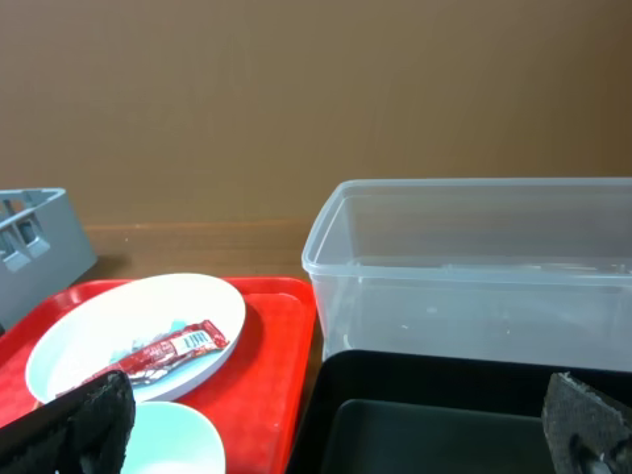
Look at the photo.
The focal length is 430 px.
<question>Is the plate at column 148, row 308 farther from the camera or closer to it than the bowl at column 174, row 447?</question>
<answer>farther</answer>
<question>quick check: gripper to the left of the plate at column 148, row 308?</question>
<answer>no</answer>
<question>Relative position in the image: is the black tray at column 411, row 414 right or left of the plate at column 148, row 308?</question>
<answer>right</answer>
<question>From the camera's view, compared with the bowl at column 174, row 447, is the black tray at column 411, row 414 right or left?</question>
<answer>right</answer>
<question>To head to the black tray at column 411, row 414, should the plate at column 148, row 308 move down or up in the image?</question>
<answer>down</answer>
